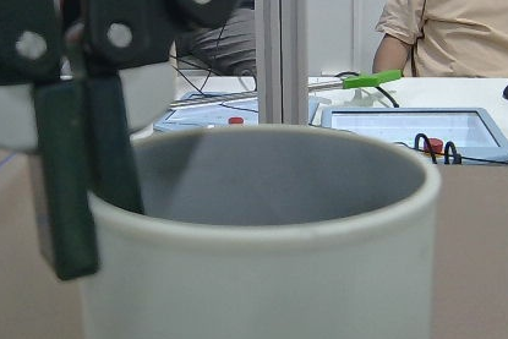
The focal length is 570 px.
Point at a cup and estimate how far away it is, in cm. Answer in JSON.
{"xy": [274, 262], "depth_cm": 9.8}
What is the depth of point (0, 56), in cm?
10.7
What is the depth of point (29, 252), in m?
0.589
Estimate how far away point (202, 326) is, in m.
0.103
